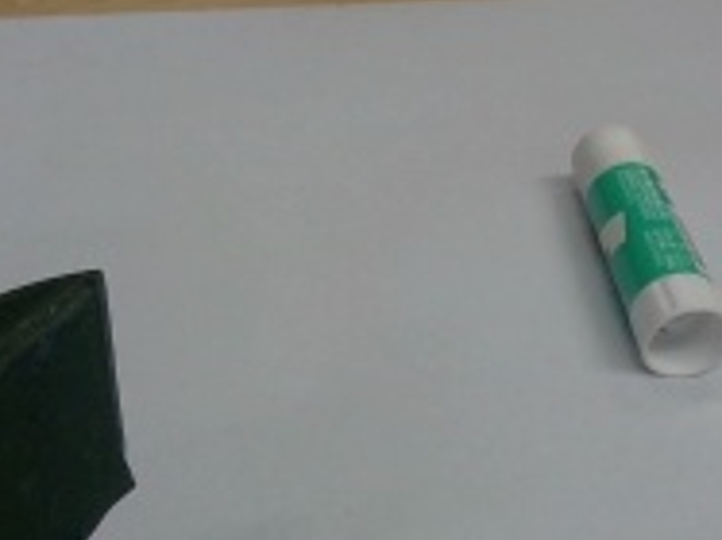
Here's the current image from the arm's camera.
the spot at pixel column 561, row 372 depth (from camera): 21.9 cm
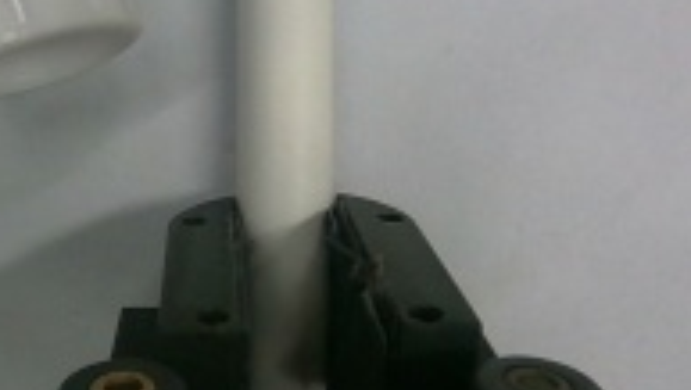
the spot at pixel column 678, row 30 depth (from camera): 12.1 cm
